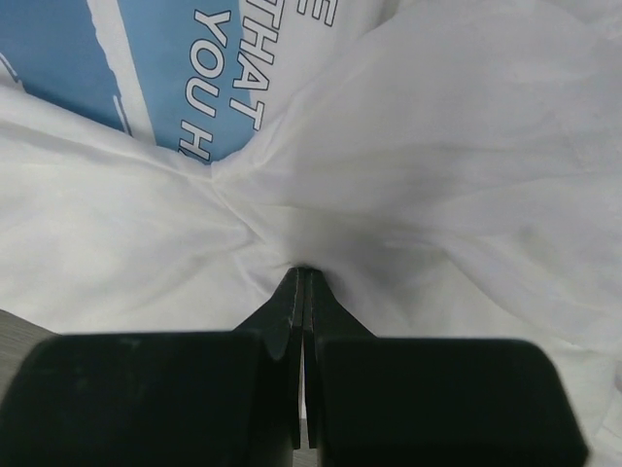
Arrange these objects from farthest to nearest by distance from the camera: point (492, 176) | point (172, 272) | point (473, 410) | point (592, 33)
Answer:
1. point (172, 272)
2. point (492, 176)
3. point (592, 33)
4. point (473, 410)

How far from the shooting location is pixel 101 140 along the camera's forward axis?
143mm

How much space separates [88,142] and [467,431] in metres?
0.159

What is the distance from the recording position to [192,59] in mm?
133

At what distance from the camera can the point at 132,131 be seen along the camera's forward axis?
14.7 centimetres

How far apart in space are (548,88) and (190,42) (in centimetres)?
11.9

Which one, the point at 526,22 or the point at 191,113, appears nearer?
the point at 526,22

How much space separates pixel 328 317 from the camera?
9.5cm

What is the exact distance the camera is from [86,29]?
0.438 ft

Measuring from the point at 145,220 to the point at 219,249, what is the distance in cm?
3.3

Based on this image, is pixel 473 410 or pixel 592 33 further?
pixel 592 33

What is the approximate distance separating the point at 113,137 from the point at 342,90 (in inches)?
3.45

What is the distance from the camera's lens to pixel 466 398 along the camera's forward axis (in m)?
0.031

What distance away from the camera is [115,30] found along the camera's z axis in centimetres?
13.2

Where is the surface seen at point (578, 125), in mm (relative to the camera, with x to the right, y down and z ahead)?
(84, -34, 119)

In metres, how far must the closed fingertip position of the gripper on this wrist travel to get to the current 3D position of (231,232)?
0.035

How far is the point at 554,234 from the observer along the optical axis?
5.19 inches

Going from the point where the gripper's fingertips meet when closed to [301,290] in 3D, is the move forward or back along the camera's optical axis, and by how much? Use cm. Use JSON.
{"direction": "back", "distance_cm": 3.0}

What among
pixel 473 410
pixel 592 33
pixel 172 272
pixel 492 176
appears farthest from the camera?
pixel 172 272

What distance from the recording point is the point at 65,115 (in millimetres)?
142

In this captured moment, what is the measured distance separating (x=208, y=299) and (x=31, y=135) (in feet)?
0.310

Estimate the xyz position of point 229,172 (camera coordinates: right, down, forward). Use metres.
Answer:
(-0.031, -0.023, 0.142)

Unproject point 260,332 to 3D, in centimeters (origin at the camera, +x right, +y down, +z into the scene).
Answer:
(-1.1, 2.2, 8.4)

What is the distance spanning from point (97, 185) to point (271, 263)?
0.255 ft

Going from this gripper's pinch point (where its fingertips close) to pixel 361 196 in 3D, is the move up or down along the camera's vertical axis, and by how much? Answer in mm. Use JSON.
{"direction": "up", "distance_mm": 31}

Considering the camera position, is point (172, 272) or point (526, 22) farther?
point (172, 272)

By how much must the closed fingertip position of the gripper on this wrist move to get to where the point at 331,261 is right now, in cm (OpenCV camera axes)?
(1.0, -0.7, 0.2)
